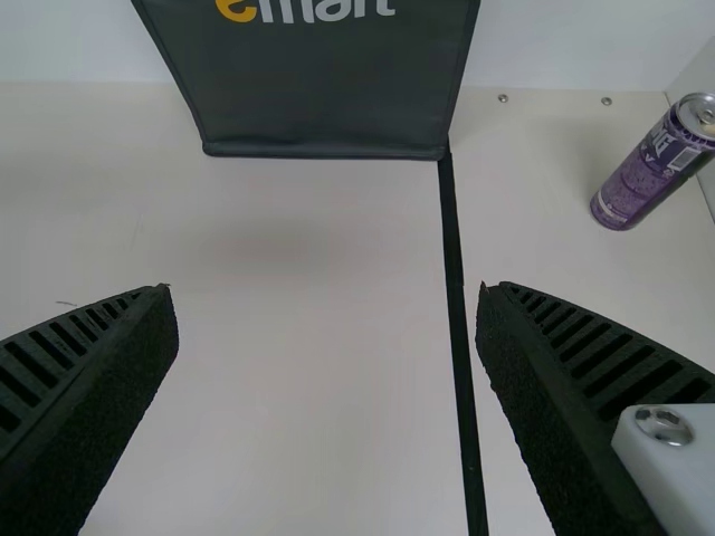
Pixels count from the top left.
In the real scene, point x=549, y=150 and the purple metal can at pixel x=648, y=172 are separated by 0.149 m, point to point.
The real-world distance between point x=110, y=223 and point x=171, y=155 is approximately 0.110 m.
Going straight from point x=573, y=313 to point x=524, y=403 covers 0.024 m.
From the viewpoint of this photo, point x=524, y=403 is 0.085 m away.
